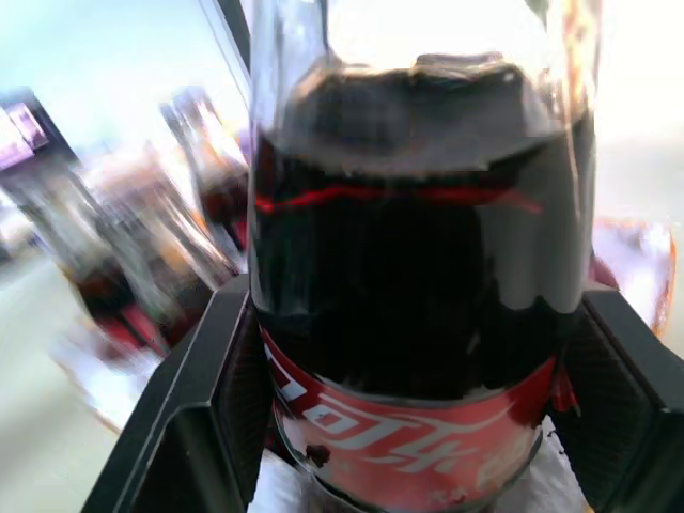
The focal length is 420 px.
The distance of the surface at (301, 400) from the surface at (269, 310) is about 1.5 centimetres.
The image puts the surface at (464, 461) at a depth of 6.2 centimetres.
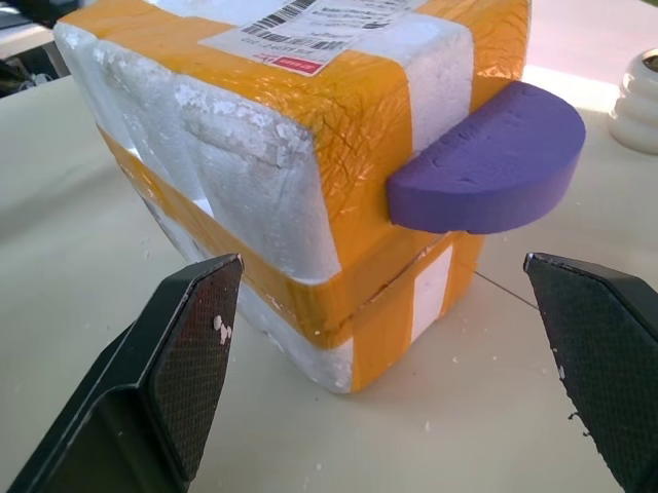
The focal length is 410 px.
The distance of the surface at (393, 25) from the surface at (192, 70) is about 6.7 centimetres.
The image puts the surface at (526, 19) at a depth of 14.5 centimetres.
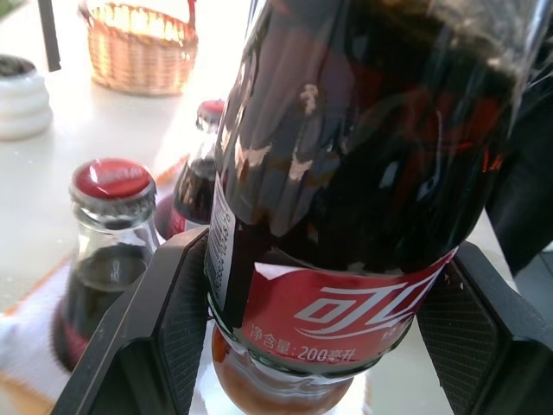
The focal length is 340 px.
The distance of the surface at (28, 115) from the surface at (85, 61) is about 21.3 centimetres.
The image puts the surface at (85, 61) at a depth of 58.5 centimetres.
